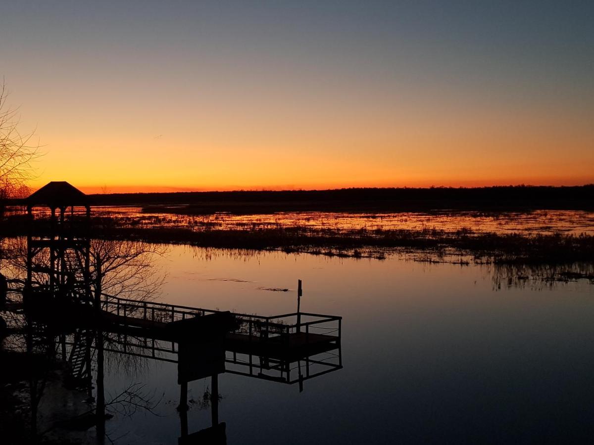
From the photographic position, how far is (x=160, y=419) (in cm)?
1964

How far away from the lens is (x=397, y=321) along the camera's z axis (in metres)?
32.2

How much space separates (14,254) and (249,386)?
11472 mm

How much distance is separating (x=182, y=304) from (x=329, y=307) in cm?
932

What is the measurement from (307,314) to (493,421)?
30.8 ft

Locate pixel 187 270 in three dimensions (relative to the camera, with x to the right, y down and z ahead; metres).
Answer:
(-9.64, 4.26, 49.94)

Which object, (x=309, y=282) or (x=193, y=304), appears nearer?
(x=193, y=304)

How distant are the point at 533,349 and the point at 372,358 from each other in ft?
25.4

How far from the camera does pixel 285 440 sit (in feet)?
60.6

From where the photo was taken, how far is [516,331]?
29.7 meters

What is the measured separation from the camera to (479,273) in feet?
147

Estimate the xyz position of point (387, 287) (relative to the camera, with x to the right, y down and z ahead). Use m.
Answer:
(6.52, 4.70, 40.81)

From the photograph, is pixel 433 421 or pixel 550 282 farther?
pixel 550 282

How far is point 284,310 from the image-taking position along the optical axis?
34.2 meters

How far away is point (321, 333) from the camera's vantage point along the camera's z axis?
28.9 metres

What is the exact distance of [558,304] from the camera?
1362 inches

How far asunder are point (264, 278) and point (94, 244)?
21416 mm

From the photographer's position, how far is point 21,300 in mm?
32281

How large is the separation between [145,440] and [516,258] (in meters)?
39.9

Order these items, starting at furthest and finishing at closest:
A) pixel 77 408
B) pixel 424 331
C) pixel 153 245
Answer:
1. pixel 153 245
2. pixel 424 331
3. pixel 77 408

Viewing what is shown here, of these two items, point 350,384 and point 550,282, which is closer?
point 350,384

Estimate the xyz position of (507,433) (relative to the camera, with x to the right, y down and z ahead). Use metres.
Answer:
(6.82, 6.87, 18.34)

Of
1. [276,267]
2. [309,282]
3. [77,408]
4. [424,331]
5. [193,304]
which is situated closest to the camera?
[77,408]
